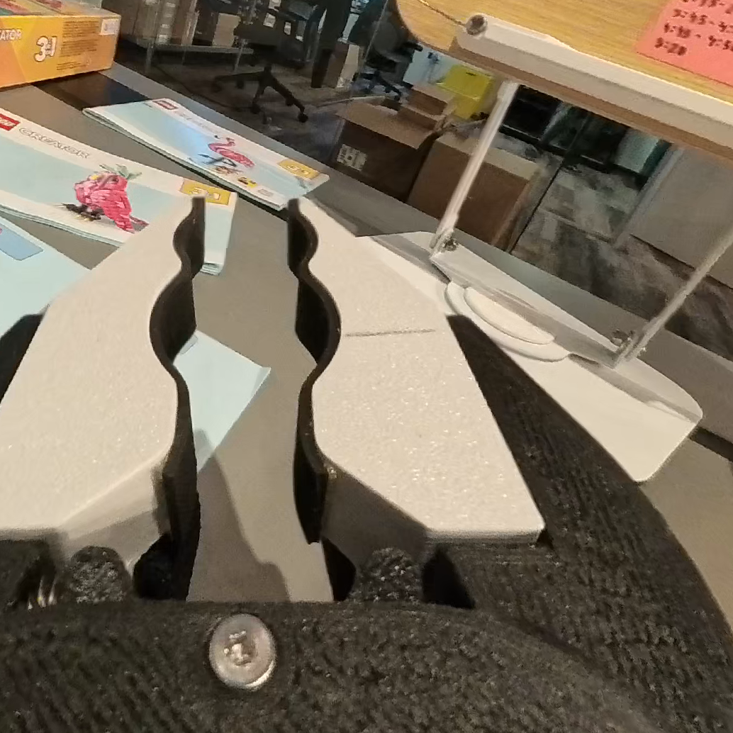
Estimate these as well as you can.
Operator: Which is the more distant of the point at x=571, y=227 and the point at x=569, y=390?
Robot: the point at x=571, y=227
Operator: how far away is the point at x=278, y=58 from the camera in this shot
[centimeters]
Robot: approximately 378.4 cm
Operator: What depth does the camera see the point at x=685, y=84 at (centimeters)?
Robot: approximately 31.3 cm
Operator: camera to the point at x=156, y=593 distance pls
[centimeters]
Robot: approximately 17.0 cm
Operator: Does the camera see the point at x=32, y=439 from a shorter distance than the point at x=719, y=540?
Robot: yes
